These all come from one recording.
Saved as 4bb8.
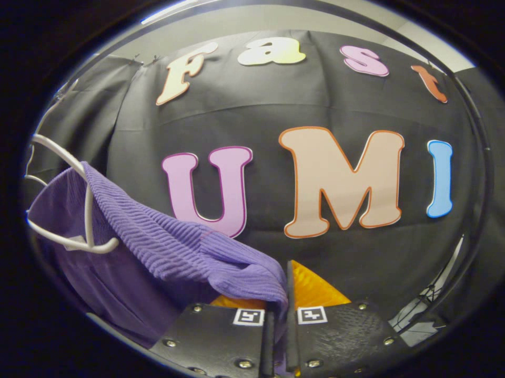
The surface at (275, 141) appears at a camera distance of 402mm.
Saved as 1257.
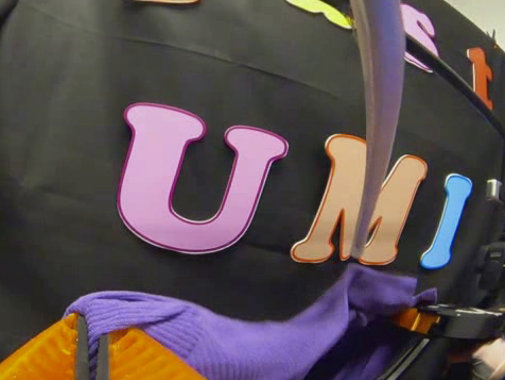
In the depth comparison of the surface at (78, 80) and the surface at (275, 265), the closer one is the surface at (78, 80).
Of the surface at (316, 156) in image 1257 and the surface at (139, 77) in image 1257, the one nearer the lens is the surface at (139, 77) in image 1257.
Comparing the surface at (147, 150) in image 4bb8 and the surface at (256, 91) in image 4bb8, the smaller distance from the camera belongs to the surface at (256, 91) in image 4bb8.
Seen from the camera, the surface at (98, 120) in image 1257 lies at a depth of 519mm.
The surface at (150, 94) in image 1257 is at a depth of 555mm.
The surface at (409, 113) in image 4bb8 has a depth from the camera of 309mm.
